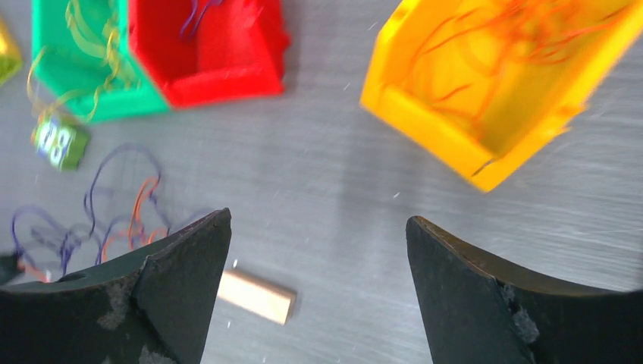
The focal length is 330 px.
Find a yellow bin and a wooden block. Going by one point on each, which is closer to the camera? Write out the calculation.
Yellow bin: pixel (487, 70), depth ~ 26.0 cm
Wooden block: pixel (246, 291), depth ~ 31.0 cm
Comparison: 26.0 < 31.0
Answer: yellow bin
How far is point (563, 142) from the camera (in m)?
0.246
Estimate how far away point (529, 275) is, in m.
0.080
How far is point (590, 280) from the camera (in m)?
0.239
